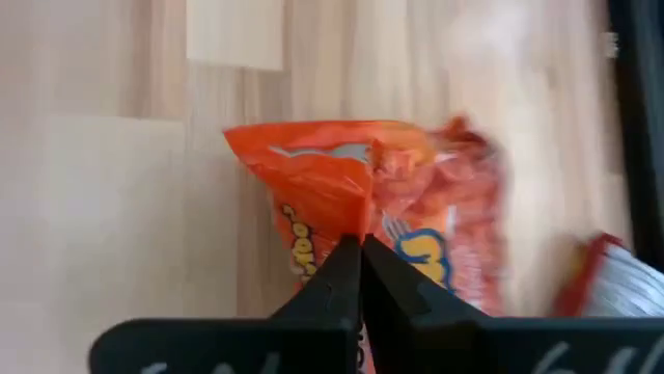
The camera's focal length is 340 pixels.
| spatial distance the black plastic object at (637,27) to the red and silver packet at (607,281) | 184 millimeters |
